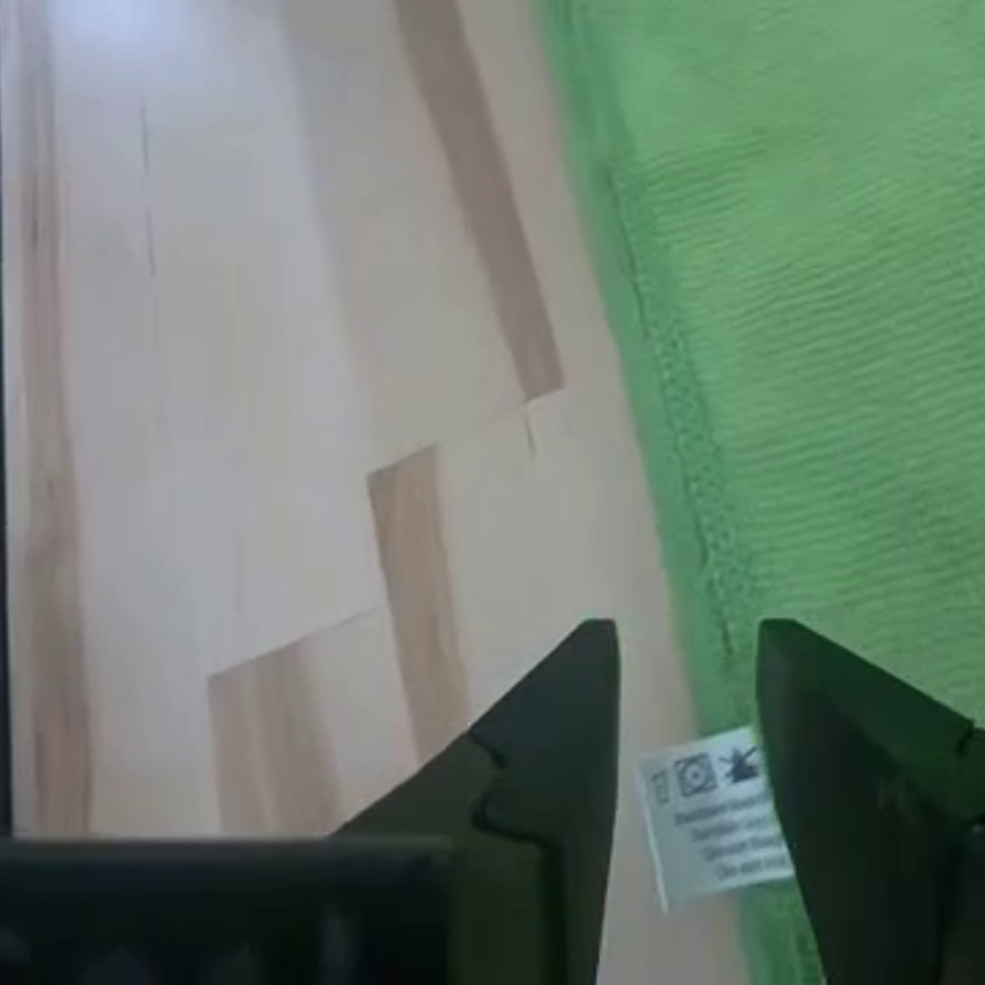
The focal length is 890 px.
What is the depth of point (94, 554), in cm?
19.3
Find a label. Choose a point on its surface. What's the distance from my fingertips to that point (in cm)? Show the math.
Where the fingertips would meet: pixel (687, 646), depth ≈ 10.9 cm
Label: pixel (701, 794), depth ≈ 13.2 cm
Ahead = object depth - fingertip depth = 13.2 - 10.9 = 2.3 cm
Right of the fingertips ≈ 0.4 cm
Down from the fingertips ≈ 2.6 cm
Distance = √(ahead² + right² + down²) = √(2.3² + 0.4² + 2.6²) = 3.5 cm
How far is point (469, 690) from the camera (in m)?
0.150
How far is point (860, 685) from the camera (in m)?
0.084
